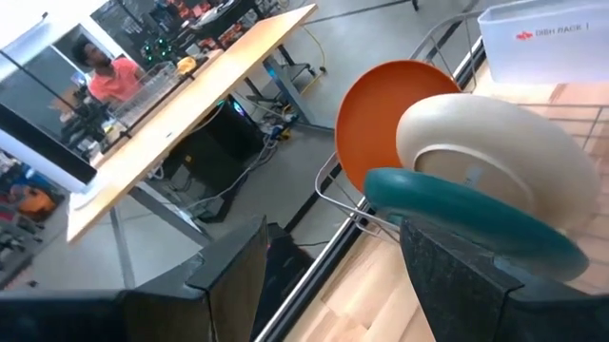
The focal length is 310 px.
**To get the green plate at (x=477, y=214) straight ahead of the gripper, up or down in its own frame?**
Down

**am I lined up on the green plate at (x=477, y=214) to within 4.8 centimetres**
Nope

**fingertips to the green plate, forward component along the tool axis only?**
Approximately 9.5 centimetres

